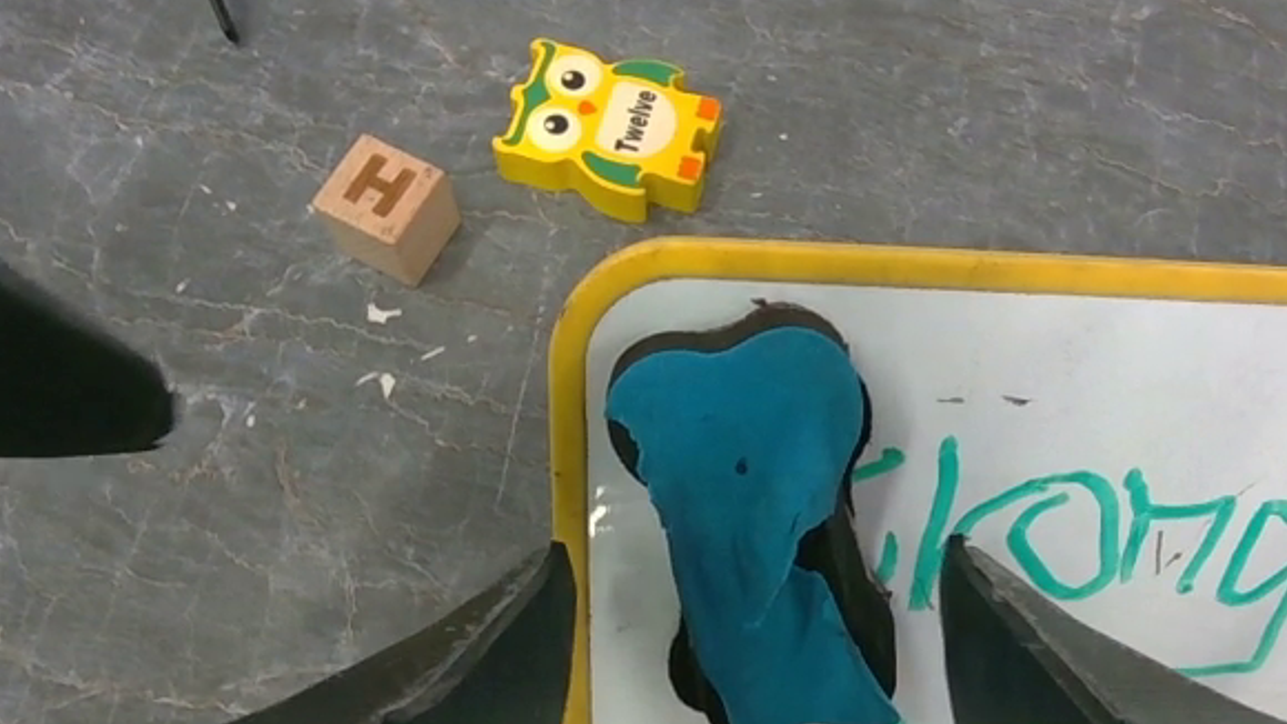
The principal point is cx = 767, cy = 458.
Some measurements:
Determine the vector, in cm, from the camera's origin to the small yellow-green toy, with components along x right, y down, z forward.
[-5.2, -10.9, 32.1]
